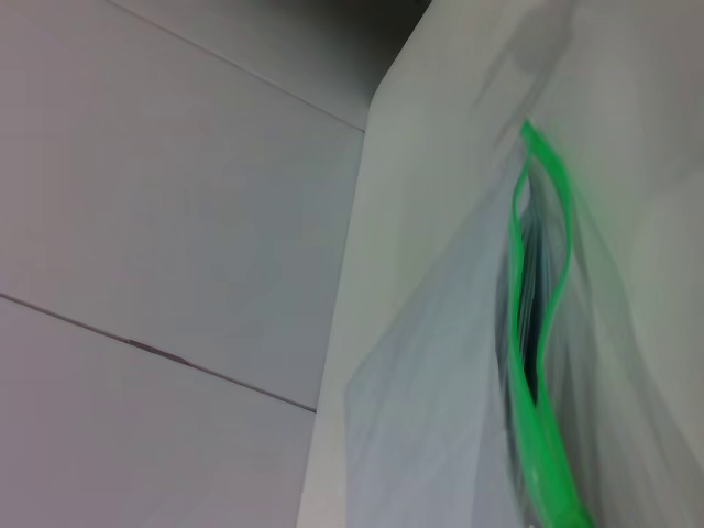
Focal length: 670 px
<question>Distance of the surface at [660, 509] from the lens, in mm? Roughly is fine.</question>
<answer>210</answer>
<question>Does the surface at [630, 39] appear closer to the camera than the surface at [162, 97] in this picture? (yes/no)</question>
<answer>Yes</answer>
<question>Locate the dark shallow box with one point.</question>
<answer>Dark shallow box not visible</answer>
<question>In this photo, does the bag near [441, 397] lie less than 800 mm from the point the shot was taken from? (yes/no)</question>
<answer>Yes</answer>
